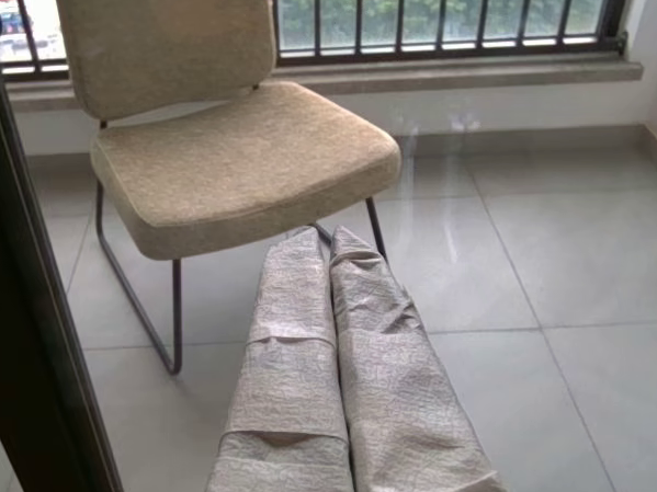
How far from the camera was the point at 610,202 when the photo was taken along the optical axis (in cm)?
211.9

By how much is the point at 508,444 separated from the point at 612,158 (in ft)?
3.815

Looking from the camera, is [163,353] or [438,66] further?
[438,66]

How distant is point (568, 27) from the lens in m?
2.326

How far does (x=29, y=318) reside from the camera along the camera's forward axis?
0.643 metres

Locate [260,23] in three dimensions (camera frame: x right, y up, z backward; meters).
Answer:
(-0.175, 0.559, -1.850)

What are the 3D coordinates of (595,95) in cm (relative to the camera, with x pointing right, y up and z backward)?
(81.6, 45.6, -232.1)

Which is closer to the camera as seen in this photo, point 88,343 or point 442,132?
point 88,343

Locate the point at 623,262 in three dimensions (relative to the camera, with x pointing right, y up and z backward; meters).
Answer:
(0.759, -0.049, -1.920)

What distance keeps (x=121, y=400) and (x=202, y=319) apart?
0.301m

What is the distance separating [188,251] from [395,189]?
886 mm

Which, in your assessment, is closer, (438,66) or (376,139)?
(376,139)

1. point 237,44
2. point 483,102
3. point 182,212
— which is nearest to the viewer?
point 182,212

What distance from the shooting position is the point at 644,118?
2376 mm

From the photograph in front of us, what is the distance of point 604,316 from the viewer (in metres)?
1.768

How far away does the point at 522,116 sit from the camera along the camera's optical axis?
2.344 m

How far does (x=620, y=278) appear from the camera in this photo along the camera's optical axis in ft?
6.151

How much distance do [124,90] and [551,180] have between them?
125.7 cm

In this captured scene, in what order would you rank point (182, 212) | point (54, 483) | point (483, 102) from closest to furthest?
point (54, 483)
point (182, 212)
point (483, 102)

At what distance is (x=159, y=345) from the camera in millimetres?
1656

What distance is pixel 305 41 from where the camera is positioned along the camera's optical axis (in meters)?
2.264

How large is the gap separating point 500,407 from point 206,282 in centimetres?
79.6

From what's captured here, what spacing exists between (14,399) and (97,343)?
3.276 feet
